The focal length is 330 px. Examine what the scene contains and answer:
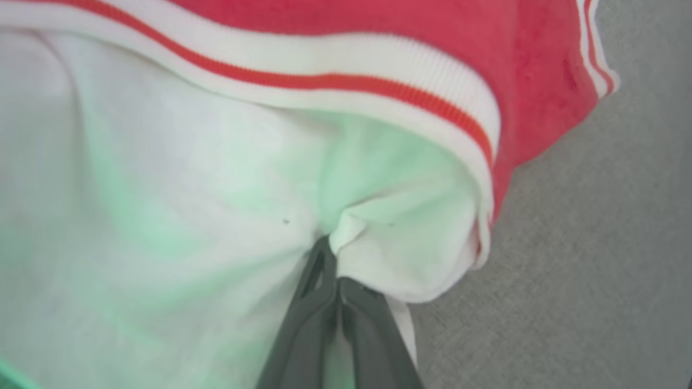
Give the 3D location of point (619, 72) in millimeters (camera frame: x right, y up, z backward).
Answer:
(117, 52, -137)

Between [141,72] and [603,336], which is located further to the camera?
[603,336]

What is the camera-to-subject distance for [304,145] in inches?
3.46

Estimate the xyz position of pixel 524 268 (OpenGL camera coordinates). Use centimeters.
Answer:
(5.9, -2.5, -10.9)

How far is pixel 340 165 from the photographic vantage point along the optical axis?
89mm

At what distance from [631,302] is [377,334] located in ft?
0.410

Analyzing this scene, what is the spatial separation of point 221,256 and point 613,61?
0.171 meters

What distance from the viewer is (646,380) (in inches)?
5.18

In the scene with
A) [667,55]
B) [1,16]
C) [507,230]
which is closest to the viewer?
[1,16]

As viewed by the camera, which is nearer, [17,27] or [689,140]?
[17,27]

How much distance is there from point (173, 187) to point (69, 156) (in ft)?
0.079

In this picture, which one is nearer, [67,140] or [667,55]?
[67,140]

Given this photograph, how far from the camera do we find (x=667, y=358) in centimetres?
13.8

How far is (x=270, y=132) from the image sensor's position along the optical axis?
0.087 m

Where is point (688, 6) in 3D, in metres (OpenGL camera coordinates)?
(0.179, 0.098, -0.161)

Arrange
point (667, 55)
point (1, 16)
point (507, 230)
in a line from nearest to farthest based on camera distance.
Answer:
point (1, 16) < point (507, 230) < point (667, 55)

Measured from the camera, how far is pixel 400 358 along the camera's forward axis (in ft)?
0.204

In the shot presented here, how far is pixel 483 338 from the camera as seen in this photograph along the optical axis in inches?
3.98

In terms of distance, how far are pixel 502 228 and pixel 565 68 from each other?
6.8 cm

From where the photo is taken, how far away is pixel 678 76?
15.2 cm

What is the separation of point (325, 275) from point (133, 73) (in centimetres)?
7.0

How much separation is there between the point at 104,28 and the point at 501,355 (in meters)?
0.144

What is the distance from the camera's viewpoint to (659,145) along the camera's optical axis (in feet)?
0.466
